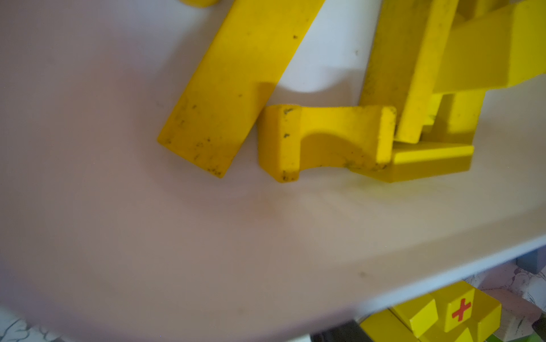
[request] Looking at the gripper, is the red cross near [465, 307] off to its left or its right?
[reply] Right, as far as I can tell.
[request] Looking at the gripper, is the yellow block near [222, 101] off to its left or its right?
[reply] Left, as far as I can tell.
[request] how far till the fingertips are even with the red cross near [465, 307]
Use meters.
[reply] About 0.023 meters along the axis.
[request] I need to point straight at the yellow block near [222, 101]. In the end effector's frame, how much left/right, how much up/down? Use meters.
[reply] Move 0.016 meters left and 0.076 meters up.
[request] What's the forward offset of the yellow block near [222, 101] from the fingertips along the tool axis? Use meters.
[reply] Something like 0.016 meters.
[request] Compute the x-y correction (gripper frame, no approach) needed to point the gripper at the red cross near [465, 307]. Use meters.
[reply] Shift 0.155 meters right and 0.067 meters down.
